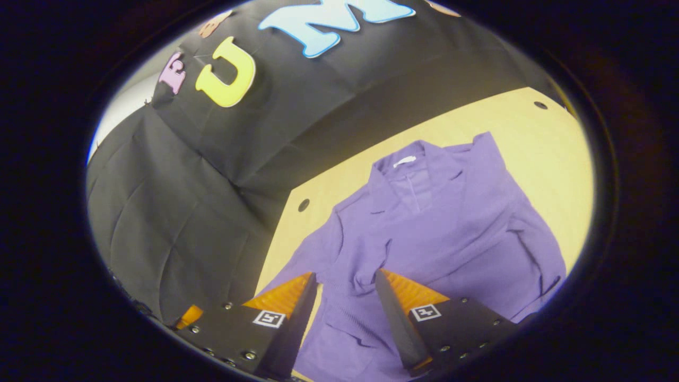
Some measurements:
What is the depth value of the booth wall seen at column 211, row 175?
89.8 cm
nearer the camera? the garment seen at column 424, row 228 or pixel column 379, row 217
the garment seen at column 424, row 228
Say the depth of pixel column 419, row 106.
40.5 cm
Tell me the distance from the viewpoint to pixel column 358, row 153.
58.0 cm
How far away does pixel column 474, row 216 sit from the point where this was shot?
17.6 cm
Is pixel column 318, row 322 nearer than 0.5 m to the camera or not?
yes
